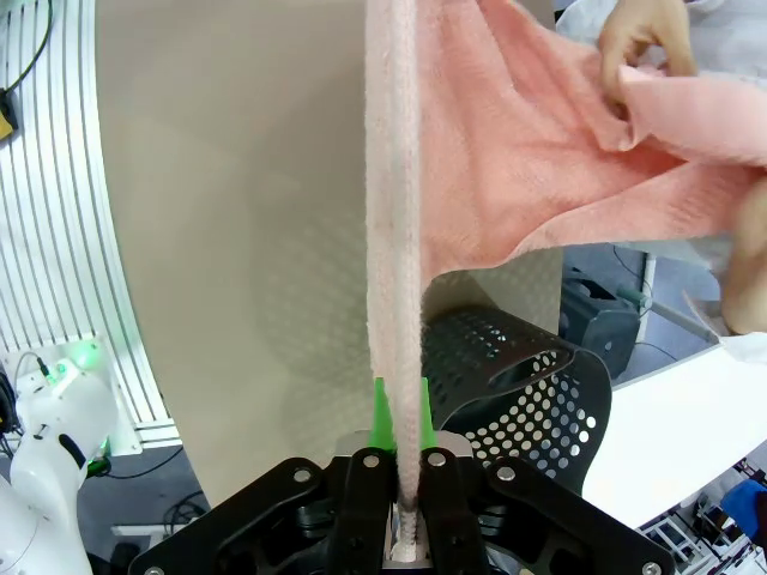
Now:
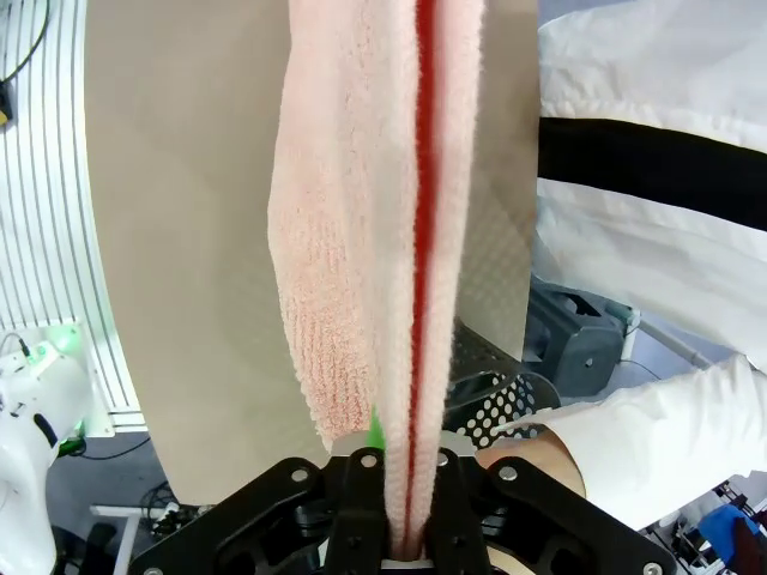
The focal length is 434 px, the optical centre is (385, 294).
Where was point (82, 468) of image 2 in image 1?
[101, 489]
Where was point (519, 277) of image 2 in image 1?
[552, 259]
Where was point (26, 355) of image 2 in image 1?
[45, 374]
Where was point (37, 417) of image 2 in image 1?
[63, 437]
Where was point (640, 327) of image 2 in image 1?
[652, 309]
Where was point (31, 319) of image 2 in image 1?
[48, 336]
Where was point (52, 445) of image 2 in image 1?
[80, 465]
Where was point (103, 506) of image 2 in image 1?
[124, 525]
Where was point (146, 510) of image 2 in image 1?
[169, 527]
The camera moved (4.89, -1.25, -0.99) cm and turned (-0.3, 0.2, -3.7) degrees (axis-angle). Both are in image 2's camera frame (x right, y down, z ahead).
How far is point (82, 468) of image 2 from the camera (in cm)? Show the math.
Match in image 1: (101, 489)
Lens distortion: too large to triangulate
Estimated depth ≈ 167.4 cm
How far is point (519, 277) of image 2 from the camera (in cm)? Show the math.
Match in image 1: (552, 259)
Lens distortion: too large to triangulate
Estimated depth ≈ 62.0 cm
